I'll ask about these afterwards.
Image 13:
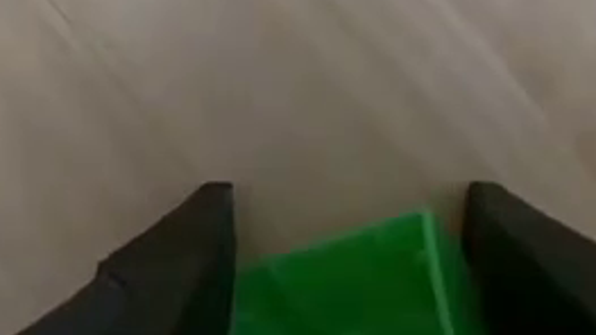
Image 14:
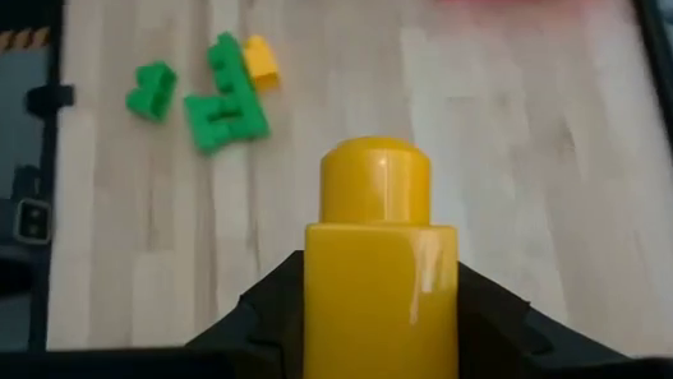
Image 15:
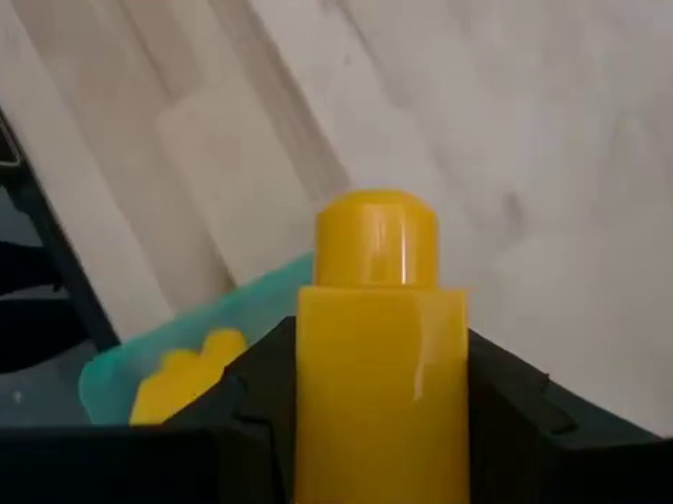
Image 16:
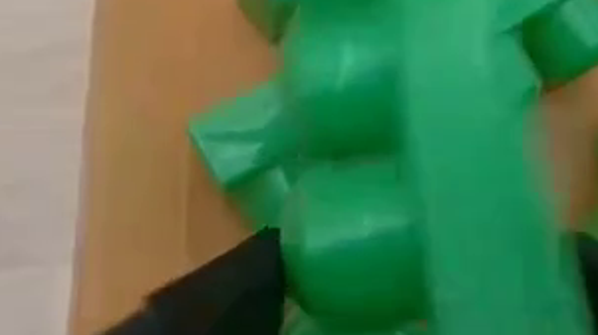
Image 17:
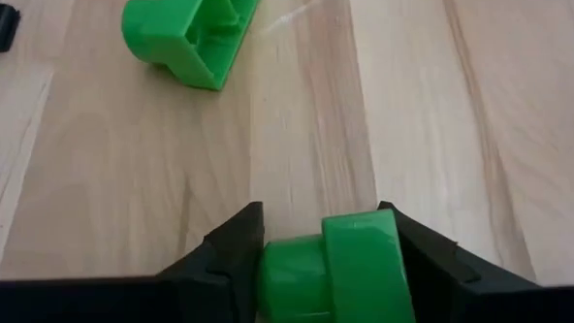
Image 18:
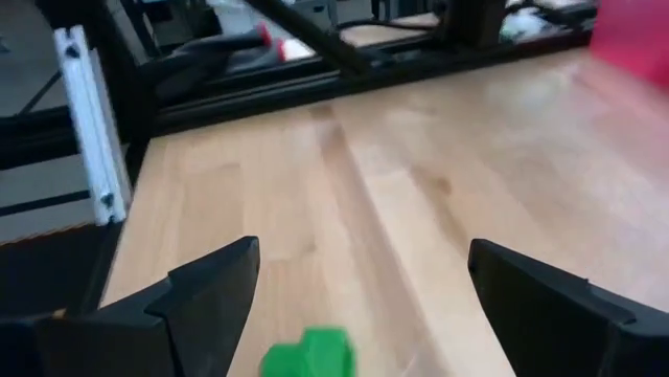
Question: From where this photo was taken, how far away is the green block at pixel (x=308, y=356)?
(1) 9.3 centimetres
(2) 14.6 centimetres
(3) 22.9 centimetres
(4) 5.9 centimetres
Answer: 2

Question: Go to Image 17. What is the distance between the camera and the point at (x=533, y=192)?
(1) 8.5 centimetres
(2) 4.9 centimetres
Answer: 1

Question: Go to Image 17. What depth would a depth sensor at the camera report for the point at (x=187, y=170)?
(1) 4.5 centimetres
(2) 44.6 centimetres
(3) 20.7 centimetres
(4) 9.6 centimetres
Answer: 4

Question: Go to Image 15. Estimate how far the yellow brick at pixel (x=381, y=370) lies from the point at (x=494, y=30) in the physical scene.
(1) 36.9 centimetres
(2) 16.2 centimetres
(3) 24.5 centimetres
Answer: 3

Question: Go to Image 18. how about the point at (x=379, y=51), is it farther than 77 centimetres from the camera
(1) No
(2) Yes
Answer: 1

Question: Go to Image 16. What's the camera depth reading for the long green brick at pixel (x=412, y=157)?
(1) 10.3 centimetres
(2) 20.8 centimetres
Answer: 1

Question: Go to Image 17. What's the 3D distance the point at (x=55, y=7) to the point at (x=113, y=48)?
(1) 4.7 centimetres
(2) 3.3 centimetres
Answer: 2

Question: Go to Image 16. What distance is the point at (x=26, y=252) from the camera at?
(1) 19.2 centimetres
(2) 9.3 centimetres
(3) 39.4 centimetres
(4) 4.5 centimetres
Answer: 1

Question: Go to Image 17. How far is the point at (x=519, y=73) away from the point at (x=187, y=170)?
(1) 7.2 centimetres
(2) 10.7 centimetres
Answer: 2

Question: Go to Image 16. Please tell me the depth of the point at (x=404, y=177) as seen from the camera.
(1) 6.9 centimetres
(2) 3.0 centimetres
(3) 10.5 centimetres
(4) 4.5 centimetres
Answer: 3

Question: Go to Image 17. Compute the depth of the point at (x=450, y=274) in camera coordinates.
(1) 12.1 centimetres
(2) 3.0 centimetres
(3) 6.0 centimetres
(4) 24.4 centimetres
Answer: 3

